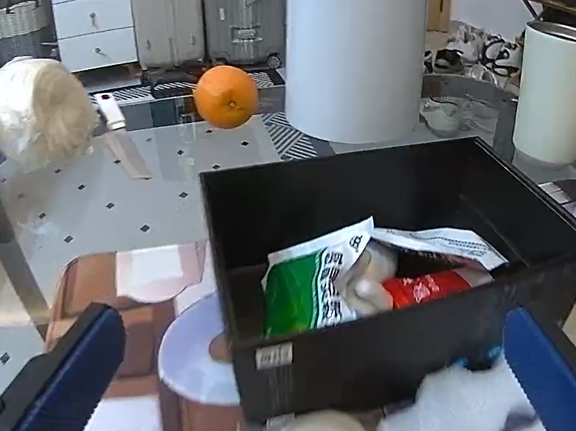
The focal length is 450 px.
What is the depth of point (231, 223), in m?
0.250
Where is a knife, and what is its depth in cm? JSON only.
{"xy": [119, 142], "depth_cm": 42.7}
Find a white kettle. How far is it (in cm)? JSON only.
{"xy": [355, 17], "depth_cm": 37.9}
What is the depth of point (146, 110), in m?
0.500
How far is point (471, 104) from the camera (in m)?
0.531
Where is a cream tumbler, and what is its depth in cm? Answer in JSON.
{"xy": [562, 94], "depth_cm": 35.1}
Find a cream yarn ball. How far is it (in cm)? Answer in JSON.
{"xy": [42, 113], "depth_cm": 35.7}
